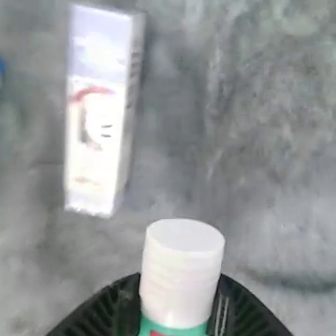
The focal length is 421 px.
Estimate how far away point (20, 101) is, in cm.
13.5
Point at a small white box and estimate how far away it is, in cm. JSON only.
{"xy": [102, 101], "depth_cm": 12.3}
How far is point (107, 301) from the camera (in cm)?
11.6
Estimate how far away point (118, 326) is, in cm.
11.0
